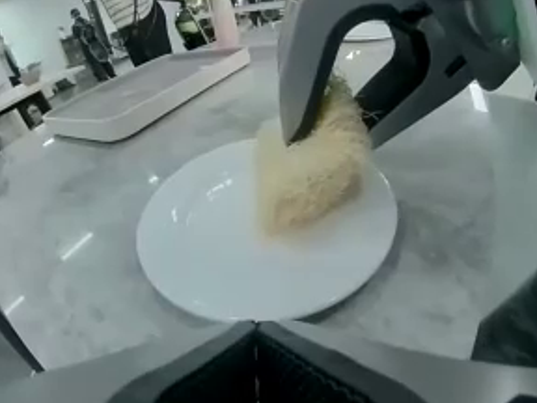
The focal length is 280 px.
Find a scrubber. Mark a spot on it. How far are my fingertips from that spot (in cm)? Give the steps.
Where the fingertips would meet: pixel (272, 316), depth ≈ 11.0 cm
Scrubber: pixel (310, 180), depth ≈ 14.5 cm
Forward = object depth - fingertip depth = 14.5 - 11.0 = 3.5 cm
Right of the fingertips ≈ 2.2 cm
Down from the fingertips ≈ -5.7 cm
Total distance = sqrt(forward^2 + right^2 + down^2) = sqrt(3.5^2 + 2.2^2 + (-5.7)^2) = 7.0 cm
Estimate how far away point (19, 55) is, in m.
3.989
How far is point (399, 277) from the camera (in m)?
0.125
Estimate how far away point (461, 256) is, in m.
0.125
